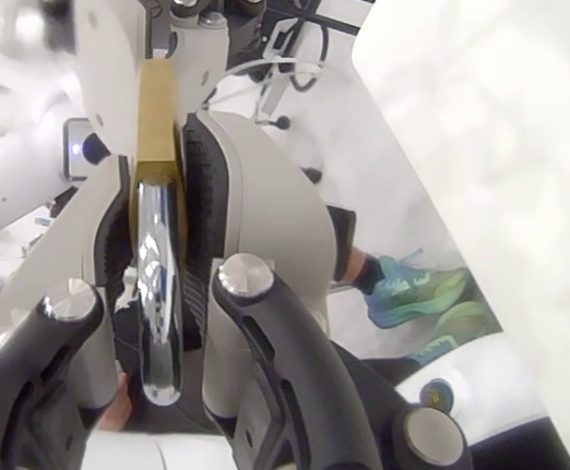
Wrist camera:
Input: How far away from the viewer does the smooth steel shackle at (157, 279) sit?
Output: 10.4 cm
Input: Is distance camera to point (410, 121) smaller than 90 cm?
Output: yes
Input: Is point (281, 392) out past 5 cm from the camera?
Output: yes
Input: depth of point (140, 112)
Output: 11.3 cm
